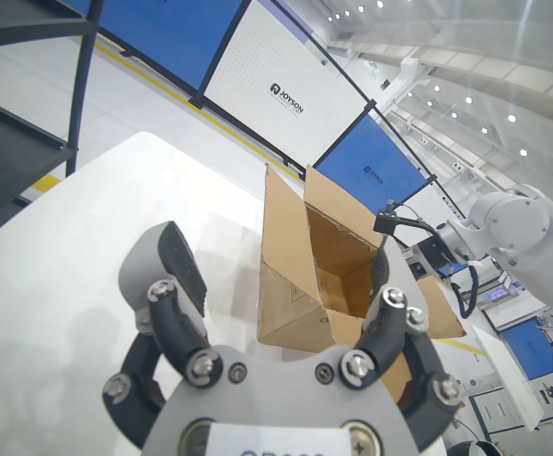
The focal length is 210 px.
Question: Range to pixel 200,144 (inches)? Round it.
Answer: 67

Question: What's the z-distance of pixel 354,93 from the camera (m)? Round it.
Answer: 2.08

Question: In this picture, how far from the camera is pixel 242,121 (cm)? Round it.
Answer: 222

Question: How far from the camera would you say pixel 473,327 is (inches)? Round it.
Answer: 47

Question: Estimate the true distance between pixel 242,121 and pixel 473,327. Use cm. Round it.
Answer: 262

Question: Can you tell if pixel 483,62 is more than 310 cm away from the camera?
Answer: Yes.

